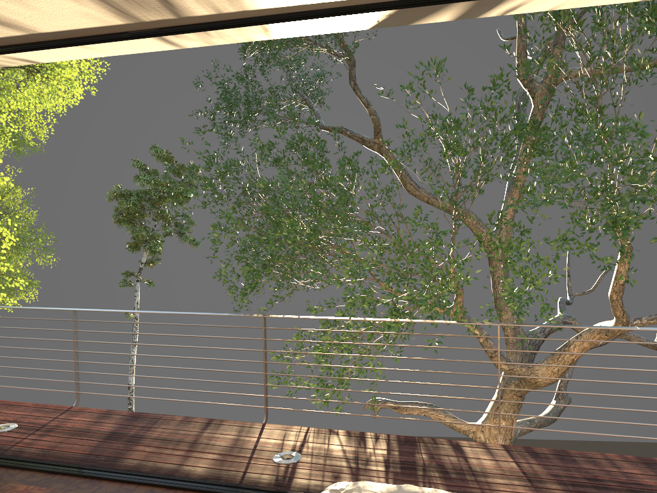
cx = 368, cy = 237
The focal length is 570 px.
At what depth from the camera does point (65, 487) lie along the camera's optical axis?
3133mm

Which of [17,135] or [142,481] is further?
[17,135]

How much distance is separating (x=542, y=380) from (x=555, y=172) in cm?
436

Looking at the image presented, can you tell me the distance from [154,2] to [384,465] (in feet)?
8.91

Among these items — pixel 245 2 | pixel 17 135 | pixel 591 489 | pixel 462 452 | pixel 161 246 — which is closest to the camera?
pixel 245 2

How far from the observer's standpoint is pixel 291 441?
3.72 metres

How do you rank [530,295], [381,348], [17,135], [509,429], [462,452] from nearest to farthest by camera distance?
[462,452] < [530,295] < [381,348] < [509,429] < [17,135]

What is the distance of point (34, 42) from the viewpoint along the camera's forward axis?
10.6ft

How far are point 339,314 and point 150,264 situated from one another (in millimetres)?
18539

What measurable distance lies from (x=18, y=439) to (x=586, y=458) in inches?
145

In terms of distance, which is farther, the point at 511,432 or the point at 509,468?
the point at 511,432

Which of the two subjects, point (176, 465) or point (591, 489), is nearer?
point (591, 489)

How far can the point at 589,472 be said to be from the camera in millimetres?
3196

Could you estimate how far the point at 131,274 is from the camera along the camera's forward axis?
856 inches

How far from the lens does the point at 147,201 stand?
21.8 meters

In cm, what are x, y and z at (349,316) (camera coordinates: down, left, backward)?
(92, 22, -666)

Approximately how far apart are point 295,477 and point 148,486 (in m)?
0.80

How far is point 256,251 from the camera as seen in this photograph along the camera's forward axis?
10.0 metres

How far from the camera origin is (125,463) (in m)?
3.41

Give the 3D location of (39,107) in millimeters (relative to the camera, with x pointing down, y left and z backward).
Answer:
(-2626, 6615, -11416)

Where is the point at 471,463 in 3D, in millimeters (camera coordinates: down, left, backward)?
(1328, -605, -3338)

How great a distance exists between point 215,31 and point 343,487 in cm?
253

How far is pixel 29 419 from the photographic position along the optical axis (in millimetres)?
4202
